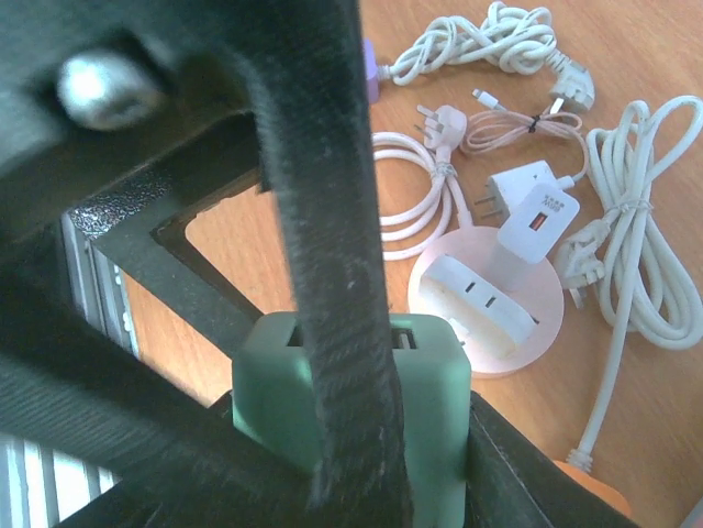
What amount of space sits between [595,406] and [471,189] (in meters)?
0.175

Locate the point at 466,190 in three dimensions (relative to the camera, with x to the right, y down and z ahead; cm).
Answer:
(9.4, -5.5, 34.3)

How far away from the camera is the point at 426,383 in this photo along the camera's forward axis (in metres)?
0.070

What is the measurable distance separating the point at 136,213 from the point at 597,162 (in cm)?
32.8

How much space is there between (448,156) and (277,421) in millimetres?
296

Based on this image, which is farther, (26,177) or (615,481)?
(615,481)

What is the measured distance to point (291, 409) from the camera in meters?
0.073

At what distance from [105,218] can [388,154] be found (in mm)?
283

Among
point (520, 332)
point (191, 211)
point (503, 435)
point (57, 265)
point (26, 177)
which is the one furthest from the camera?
point (57, 265)

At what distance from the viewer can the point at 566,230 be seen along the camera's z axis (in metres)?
0.322

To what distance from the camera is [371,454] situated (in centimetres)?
5.2

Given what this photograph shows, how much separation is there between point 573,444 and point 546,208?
15.0 centimetres

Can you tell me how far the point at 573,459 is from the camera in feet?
0.841

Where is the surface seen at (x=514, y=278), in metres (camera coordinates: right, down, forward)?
(0.100, 0.011, 0.259)

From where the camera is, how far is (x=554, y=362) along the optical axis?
0.289 meters

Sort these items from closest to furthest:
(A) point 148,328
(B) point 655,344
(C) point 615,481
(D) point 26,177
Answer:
(D) point 26,177
(C) point 615,481
(B) point 655,344
(A) point 148,328

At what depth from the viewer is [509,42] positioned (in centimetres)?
34.5

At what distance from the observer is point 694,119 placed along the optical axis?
0.943 ft

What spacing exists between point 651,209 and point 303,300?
332 millimetres

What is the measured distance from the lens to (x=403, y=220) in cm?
32.5

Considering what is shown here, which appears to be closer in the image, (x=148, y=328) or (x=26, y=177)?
(x=26, y=177)

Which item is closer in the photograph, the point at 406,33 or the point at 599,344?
the point at 599,344

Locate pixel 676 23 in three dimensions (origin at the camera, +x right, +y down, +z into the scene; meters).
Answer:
(0.294, -0.213, 0.385)
